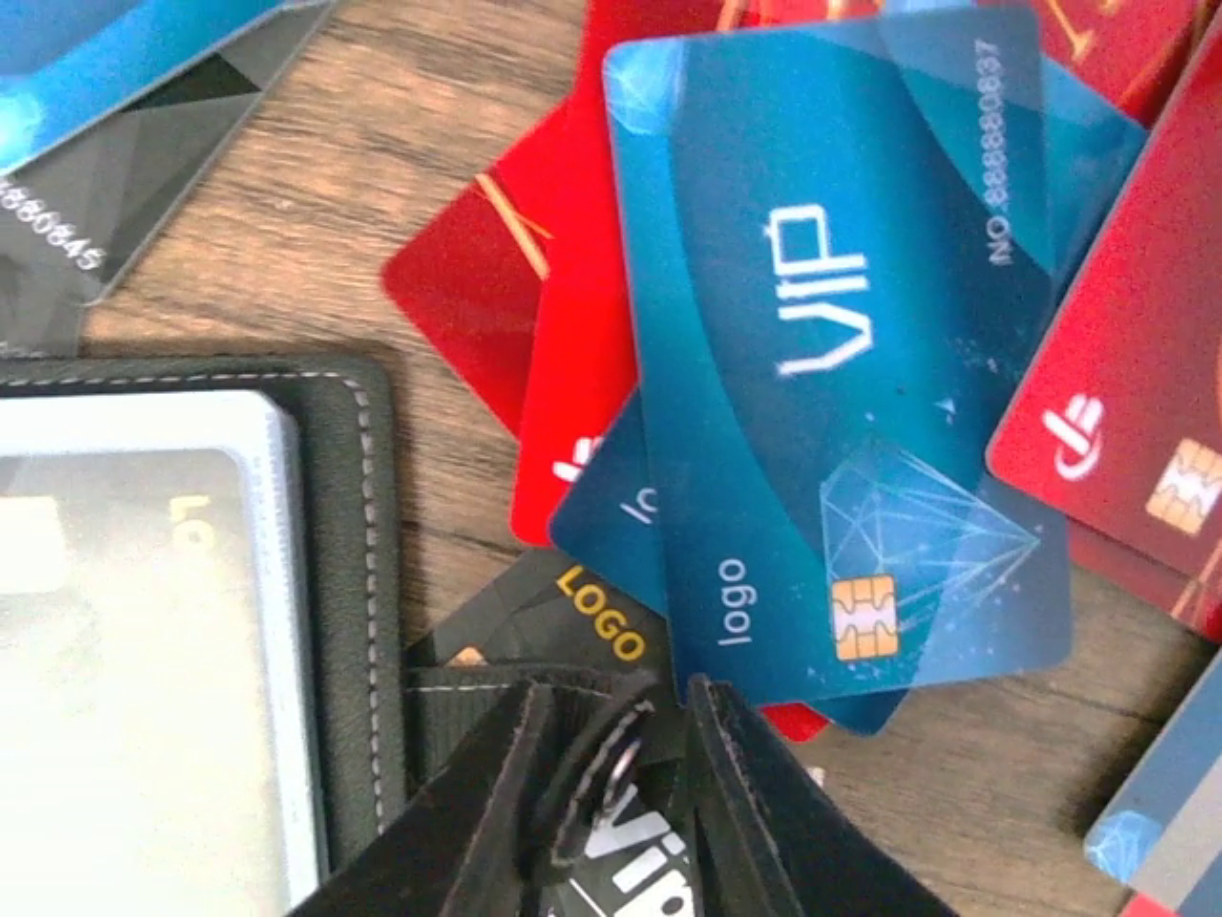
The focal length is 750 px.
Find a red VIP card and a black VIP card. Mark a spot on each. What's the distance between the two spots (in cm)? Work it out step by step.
Red VIP card: at (468, 276), depth: about 9.5 cm
Black VIP card: at (86, 205), depth: about 9.1 cm
Gap across the image: about 4.7 cm
Depth gap = 9.5 - 9.1 = 0.4 cm
Distance = sqrt(gap across the image^2 + depth gap^2) = sqrt(4.7^2 + 0.4^2) = 4.7 cm
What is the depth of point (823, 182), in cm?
9.2
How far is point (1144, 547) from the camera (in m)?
0.099
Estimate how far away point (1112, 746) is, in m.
0.105
